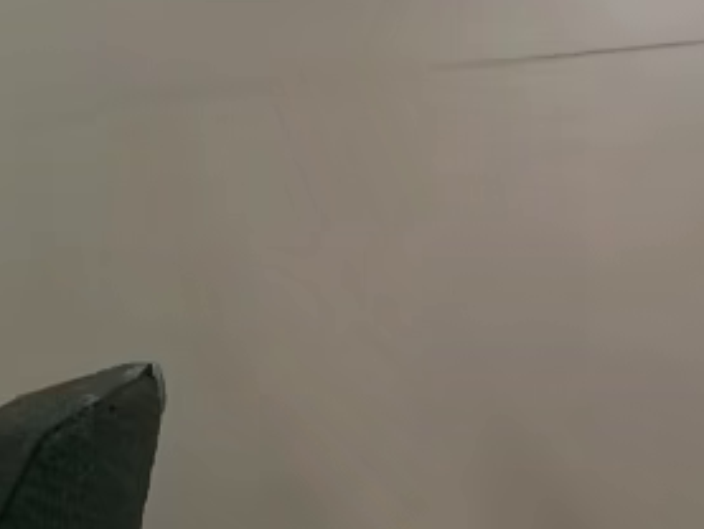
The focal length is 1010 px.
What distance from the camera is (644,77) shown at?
31.4 centimetres

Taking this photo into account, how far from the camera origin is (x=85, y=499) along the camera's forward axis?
0.264ft

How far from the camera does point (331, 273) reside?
235 millimetres

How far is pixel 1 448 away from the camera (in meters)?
0.074
